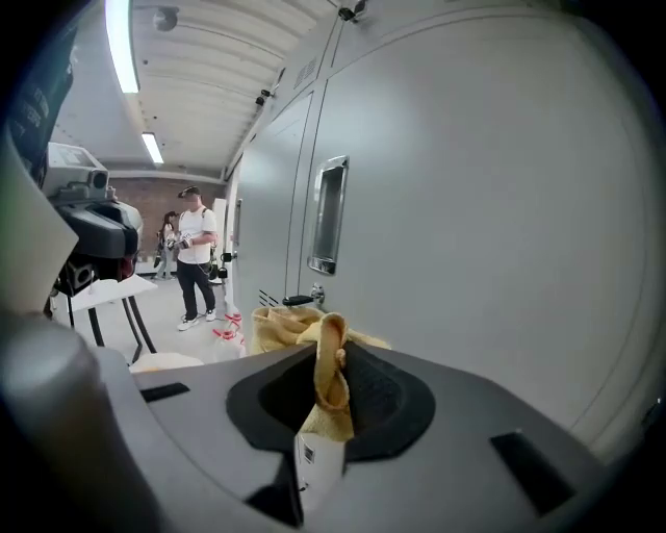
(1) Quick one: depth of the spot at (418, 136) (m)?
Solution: About 0.078 meters.
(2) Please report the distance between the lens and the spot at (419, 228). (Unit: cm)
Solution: About 8.4 centimeters.
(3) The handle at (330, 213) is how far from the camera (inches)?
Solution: About 5.4 inches.
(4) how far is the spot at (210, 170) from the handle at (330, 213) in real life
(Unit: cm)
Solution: About 540.5 centimeters.
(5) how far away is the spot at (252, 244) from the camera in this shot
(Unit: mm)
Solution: About 272 millimeters.
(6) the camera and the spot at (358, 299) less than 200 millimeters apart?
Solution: Yes.
